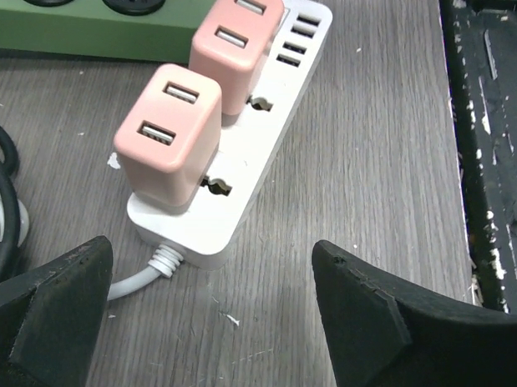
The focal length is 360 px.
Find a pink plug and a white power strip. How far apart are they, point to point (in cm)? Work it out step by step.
Pink plug: at (234, 37), depth ~ 13.5 cm
White power strip: at (196, 231), depth ~ 15.4 cm
Difference in the image plane ~ 7.6 cm
Depth difference = 15.4 - 13.5 = 1.9 cm
Straight-line distance = sqrt(difference in the image plane**2 + depth difference**2) = sqrt(7.6**2 + 1.9**2) = 7.8 cm
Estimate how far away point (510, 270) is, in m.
0.177
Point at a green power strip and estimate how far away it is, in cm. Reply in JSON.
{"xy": [78, 28], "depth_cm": 19.7}
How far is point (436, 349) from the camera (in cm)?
6.6
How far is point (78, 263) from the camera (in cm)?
11.3
